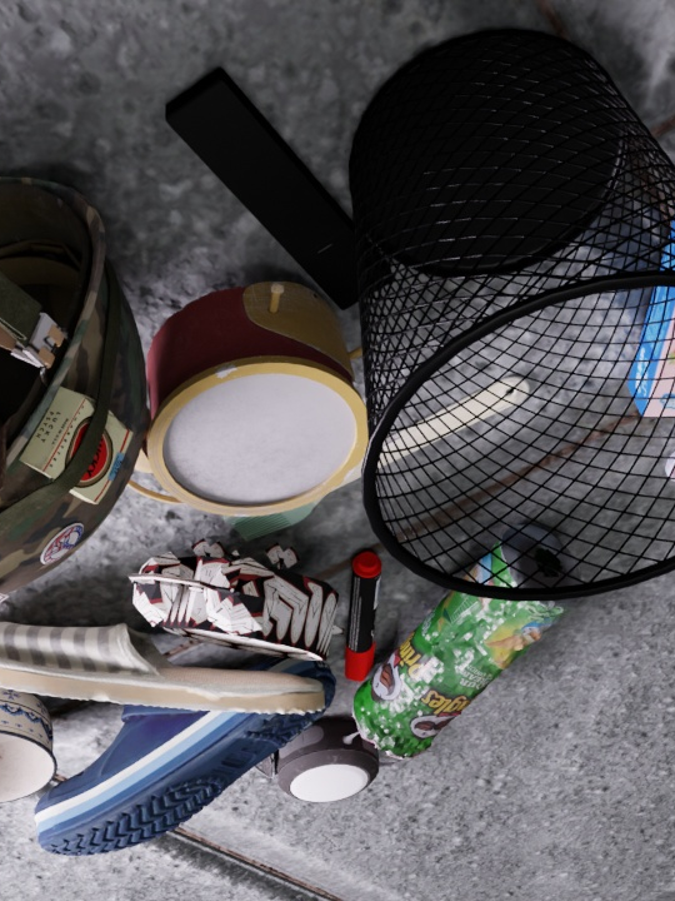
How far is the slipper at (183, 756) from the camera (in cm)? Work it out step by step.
Edges: (46, 849), (294, 659)
Physical size across the view ≈ 24.3 cm
Size in pixels = sqrt((294 - 46)^2 + (849 - 659)^2) = 312 px
Focal length ≈ 1150 px
Distance from the camera = focal length * physical size / size in pixels = 1150 * 24.3 / 312 = 89.6 cm
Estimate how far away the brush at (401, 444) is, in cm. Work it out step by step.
Edges: (235, 535), (518, 381)
Physical size across the view ≈ 20.7 cm
Size in pixels = sqrt((518 - 235)^2 + (535 - 381)^2) = 322 px
Distance from the camera = focal length * physical size / size in pixels = 1150 * 20.7 / 322 = 73.9 cm
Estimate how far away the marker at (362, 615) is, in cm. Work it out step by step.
Edges: (367, 550), (357, 682)
Physical size across the view ≈ 9.9 cm
Size in pixels = sqrt((367 - 357)^2 + (682 - 550)^2) = 132 px
Distance from the camera = focal length * physical size / size in pixels = 1150 * 9.9 / 132 = 86.2 cm
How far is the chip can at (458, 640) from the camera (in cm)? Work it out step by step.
Edges: (362, 738), (524, 579)
Physical size across the view ≈ 17.0 cm
Size in pixels = sqrt((524 - 362)^2 + (738 - 579)^2) = 227 px
Distance from the camera = focal length * physical size / size in pixels = 1150 * 17.0 / 227 = 86.1 cm
